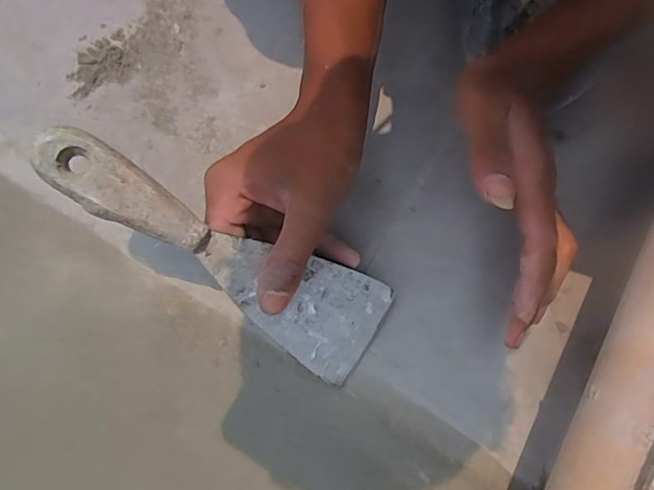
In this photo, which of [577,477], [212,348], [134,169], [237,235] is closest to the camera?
[577,477]

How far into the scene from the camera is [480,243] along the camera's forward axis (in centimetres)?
33.4

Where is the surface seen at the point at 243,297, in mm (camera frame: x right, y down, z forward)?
(-48, 31, 285)

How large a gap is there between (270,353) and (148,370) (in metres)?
0.077

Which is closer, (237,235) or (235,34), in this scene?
(237,235)

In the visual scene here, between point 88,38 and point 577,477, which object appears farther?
point 88,38

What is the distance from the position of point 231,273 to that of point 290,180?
63 mm

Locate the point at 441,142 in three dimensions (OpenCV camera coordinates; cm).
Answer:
(8.7, -7.8, 36.3)

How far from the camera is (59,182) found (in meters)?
0.245

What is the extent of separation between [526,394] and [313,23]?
0.862 ft

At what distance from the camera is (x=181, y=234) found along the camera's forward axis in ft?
0.866

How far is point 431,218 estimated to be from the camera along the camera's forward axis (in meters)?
0.344

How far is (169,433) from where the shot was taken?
30.8 centimetres

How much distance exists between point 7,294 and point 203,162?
160mm

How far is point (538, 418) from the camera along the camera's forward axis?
0.958 feet

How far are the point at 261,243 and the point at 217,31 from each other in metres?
0.223

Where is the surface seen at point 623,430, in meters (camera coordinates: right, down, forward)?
(0.129, 0.081, 0.203)

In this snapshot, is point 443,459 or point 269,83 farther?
point 269,83

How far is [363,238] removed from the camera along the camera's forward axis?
13.28 inches

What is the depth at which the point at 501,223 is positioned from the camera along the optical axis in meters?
0.338

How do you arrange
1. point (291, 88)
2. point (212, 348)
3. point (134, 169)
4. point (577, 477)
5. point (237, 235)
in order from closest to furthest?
point (577, 477) → point (134, 169) → point (237, 235) → point (212, 348) → point (291, 88)

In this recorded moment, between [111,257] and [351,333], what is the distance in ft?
0.576

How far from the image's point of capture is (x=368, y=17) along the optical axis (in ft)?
0.962
